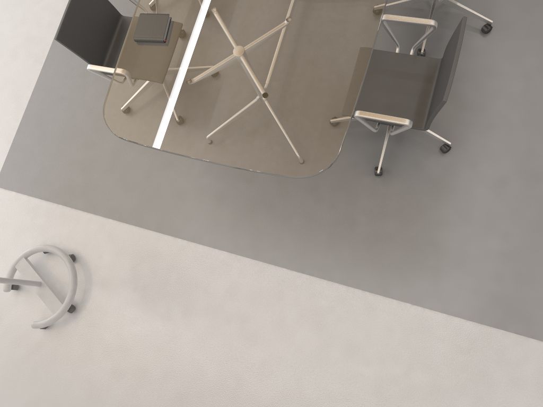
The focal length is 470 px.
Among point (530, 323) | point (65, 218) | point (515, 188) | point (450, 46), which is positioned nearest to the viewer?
point (450, 46)

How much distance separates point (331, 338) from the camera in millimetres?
2705

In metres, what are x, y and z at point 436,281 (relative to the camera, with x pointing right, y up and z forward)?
(0.93, -0.44, 2.65)

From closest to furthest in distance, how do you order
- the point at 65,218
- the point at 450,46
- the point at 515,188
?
the point at 450,46, the point at 515,188, the point at 65,218

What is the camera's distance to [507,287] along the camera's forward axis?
2.56 meters

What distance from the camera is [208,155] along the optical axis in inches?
92.3

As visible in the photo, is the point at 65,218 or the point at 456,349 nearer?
the point at 456,349

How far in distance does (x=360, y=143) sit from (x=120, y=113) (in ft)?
4.69

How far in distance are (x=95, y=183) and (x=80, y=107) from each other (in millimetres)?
624

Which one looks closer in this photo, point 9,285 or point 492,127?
point 492,127

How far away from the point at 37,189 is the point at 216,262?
4.84 ft

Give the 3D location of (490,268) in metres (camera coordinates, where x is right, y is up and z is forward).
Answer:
(1.21, -0.36, 2.60)

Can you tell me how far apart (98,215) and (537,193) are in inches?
108

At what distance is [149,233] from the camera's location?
3.12 meters

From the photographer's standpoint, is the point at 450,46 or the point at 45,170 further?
the point at 45,170

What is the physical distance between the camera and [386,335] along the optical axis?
2.64 meters

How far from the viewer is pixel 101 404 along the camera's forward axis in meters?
2.92

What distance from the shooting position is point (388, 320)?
2.66m

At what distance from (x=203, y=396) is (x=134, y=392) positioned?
446 millimetres

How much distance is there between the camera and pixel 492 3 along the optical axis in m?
2.95

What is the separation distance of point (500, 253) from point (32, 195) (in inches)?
123

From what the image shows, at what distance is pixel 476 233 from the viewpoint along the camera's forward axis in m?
2.66

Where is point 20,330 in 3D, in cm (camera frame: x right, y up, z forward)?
(-169, -85, 316)
